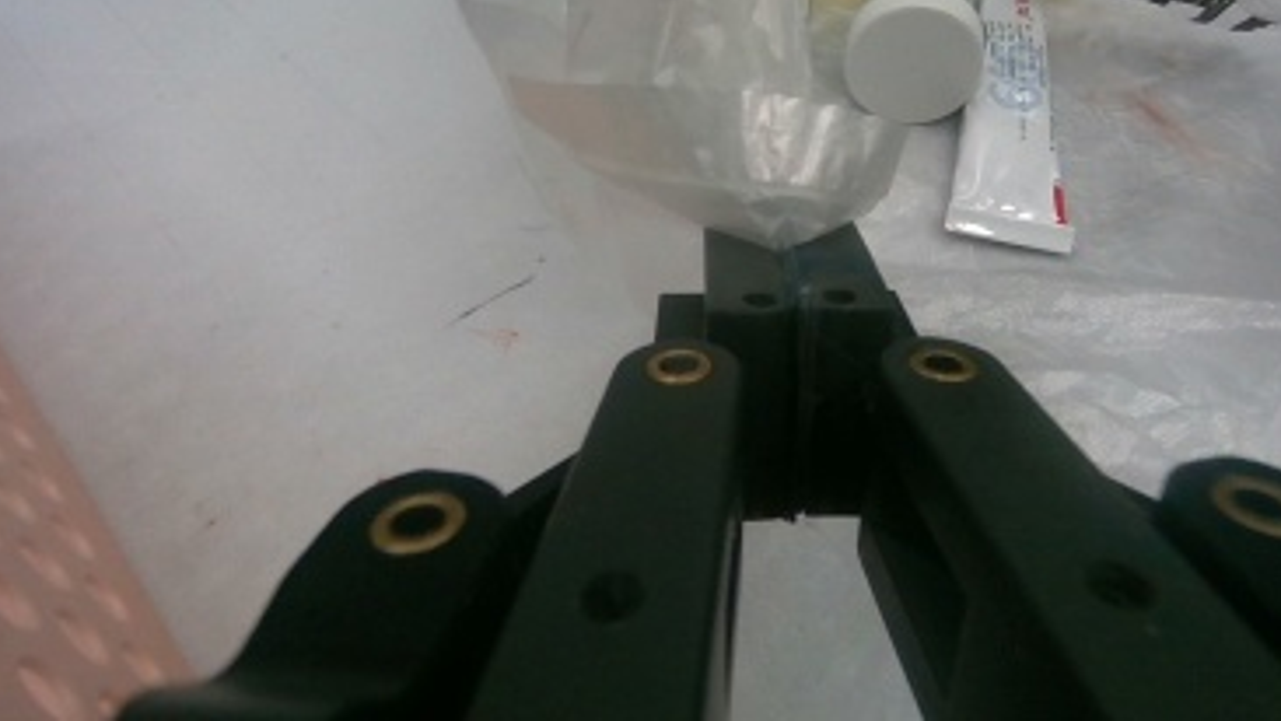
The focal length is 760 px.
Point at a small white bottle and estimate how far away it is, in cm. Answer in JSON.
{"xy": [915, 43], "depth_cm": 21.8}
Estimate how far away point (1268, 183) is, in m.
0.225
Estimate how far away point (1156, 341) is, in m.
0.188
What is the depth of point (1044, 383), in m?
0.179
